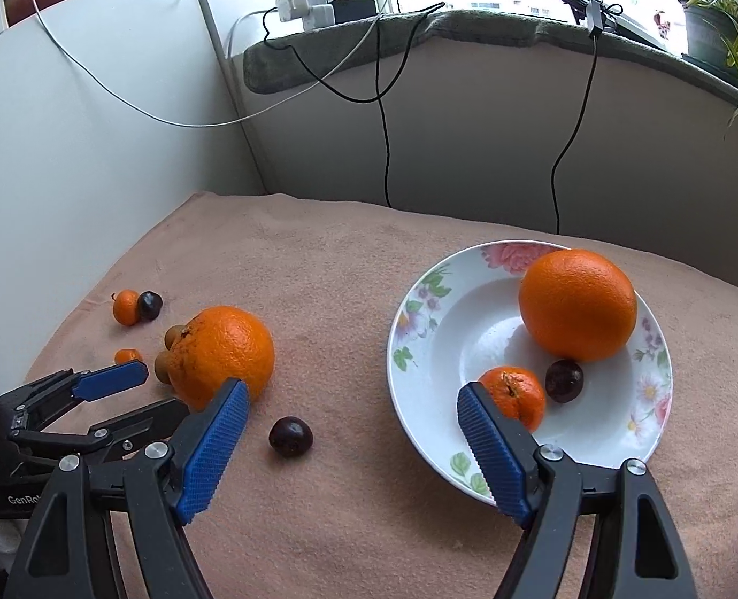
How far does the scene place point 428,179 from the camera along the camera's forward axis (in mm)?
417

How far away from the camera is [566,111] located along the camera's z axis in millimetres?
275

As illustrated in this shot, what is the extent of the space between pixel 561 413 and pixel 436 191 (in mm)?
342

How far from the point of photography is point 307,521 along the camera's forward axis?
14.1 cm

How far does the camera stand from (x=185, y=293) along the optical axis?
0.29m

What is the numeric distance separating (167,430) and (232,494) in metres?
0.06

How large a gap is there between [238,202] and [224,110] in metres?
0.21

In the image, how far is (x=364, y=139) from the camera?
413 mm

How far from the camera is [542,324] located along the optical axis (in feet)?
0.54

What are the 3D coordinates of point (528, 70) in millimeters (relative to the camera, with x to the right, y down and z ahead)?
(178, -248, 263)

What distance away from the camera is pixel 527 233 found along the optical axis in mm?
273

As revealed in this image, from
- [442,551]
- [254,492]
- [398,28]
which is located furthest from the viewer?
[398,28]

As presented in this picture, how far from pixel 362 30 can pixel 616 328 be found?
401 millimetres

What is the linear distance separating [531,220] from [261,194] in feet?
1.53

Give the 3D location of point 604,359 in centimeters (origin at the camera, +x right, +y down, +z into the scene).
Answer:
(14.8, 3.7, 16.5)

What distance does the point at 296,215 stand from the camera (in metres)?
0.34

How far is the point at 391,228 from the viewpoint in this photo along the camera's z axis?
0.973 feet

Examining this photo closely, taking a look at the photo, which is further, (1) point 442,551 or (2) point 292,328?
(2) point 292,328

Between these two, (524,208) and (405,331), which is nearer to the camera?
(405,331)

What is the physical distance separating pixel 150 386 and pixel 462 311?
0.795 feet

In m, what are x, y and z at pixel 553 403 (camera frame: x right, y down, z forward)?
(0.108, 0.060, 0.162)

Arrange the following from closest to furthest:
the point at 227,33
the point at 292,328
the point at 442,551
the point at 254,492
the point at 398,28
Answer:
the point at 442,551
the point at 254,492
the point at 292,328
the point at 398,28
the point at 227,33

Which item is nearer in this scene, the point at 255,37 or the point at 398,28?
the point at 398,28
